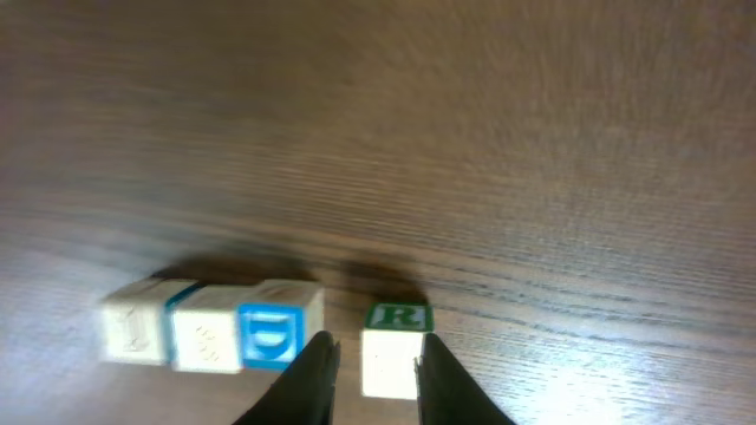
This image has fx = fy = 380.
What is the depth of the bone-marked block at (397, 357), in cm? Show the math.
Real span: about 4.0 cm
Edges: (397, 303), (397, 398)
Span in the image = 398 - 303 = 95 px
Depth = focal length * real span / span in the image = 380 * 4.0 / 95 = 16.0 cm
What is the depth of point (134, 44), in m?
0.18
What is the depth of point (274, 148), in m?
0.18
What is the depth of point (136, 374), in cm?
21.0
